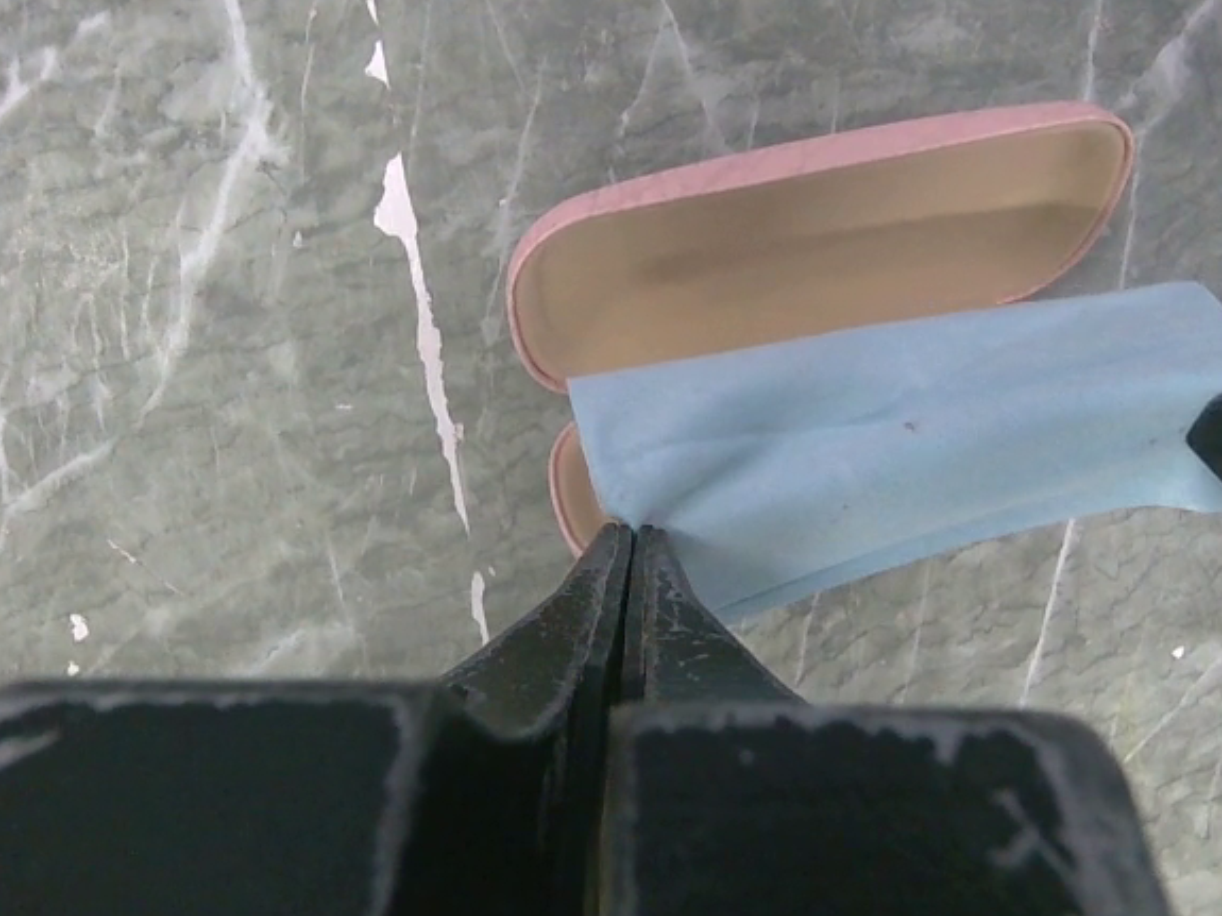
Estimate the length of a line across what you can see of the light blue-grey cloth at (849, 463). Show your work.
True span ≈ 11.6 cm
Edge pixels: (607, 507), (1210, 400)
Span in pixels = √((1210 − 607)² + (507 − 400)²) = 612 px
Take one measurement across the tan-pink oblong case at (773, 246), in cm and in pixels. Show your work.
True span ≈ 16.1 cm
Edge pixels: (509, 299), (1126, 177)
Span in pixels = √((1126 − 509)² + (299 − 177)²) = 629 px
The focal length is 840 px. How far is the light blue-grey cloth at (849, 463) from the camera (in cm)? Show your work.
Distance from the camera = focal length × true span ÷ span in pixels = 840 × 11.6 ÷ 612 = 15.9 cm
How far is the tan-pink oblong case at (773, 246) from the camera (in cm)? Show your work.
Distance from the camera = focal length × true span ÷ span in pixels = 840 × 16.1 ÷ 629 = 21.5 cm
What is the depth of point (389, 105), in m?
0.22
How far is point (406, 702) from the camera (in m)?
0.03
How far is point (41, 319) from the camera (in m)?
0.21
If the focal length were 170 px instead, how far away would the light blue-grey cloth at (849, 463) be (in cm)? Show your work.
Distance from the camera = focal length × true span ÷ span in pixels = 170 × 11.6 ÷ 612 = 3.2 cm
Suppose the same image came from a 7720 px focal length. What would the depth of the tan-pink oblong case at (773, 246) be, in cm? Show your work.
Distance from the camera = focal length × true span ÷ span in pixels = 7720 × 16.1 ÷ 629 = 197.6 cm
